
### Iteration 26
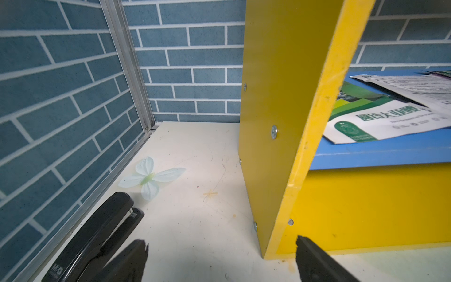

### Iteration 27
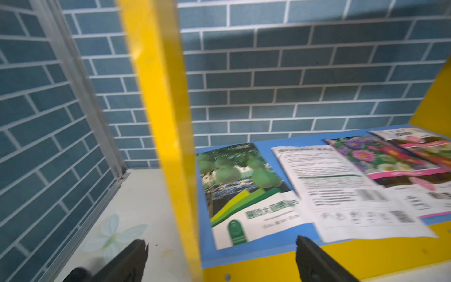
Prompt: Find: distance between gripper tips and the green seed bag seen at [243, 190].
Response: Looks like 11.5cm.

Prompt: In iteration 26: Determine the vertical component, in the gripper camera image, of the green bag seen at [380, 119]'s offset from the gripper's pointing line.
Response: Moving 5.4cm up aligns it.

